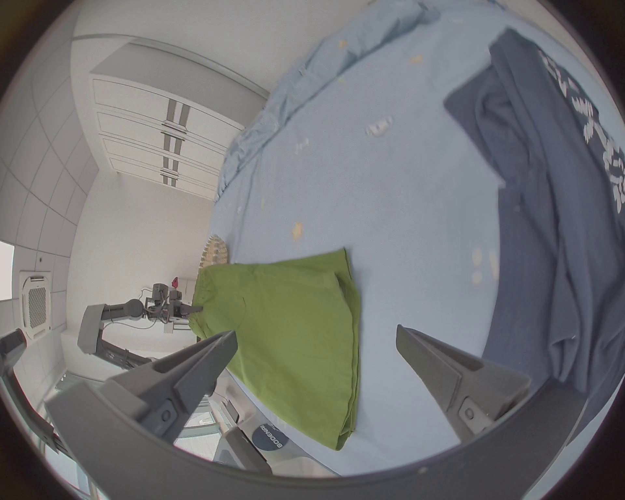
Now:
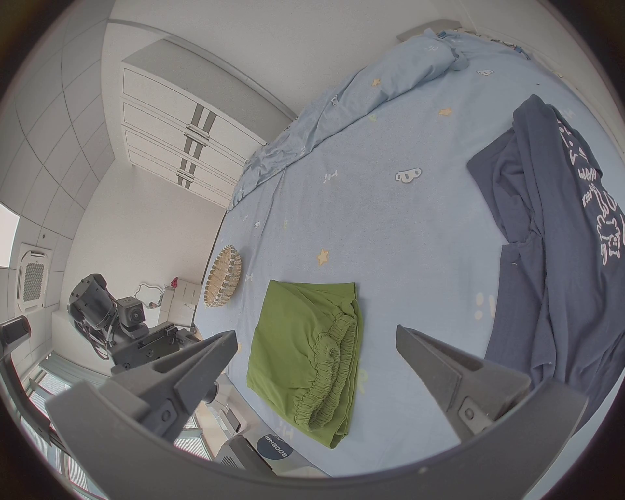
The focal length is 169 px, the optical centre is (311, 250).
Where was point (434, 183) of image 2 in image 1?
[409, 130]
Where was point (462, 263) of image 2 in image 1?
[452, 214]
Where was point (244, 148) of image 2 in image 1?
[223, 136]
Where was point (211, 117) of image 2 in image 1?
[185, 109]
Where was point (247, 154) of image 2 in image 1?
[227, 141]
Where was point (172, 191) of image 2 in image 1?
[159, 191]
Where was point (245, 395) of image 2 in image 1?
[242, 384]
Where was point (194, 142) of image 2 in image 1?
[173, 138]
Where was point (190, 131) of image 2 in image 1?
[167, 128]
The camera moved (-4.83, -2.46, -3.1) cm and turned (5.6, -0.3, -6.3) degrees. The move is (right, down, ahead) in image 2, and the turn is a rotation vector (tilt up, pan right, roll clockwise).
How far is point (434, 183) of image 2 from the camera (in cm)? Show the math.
In image 1: (409, 130)
Lens distortion: too large to triangulate
Depth ≈ 23.4 cm
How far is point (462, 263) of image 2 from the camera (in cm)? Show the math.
In image 1: (452, 214)
Lens distortion: too large to triangulate
Depth ≈ 17.5 cm
